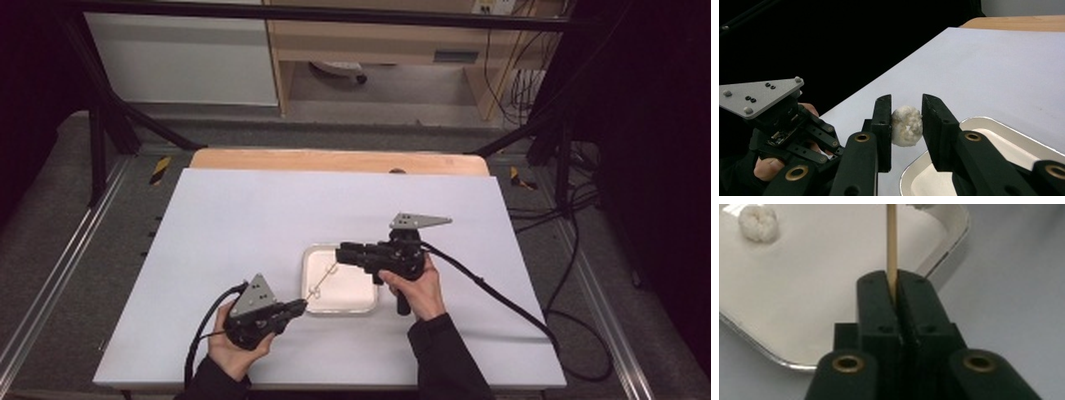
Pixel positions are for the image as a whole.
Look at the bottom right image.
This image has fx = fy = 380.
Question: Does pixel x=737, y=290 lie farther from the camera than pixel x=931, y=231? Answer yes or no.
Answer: No

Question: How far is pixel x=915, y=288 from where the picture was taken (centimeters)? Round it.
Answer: 9 cm from the camera.

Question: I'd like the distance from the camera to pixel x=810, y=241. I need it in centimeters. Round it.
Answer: About 22 cm from the camera.

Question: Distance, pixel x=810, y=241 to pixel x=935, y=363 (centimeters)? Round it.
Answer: Roughly 16 cm.

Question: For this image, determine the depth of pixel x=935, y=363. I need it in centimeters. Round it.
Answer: Approximately 7 cm.

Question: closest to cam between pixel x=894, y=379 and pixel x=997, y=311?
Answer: Going with pixel x=894, y=379.

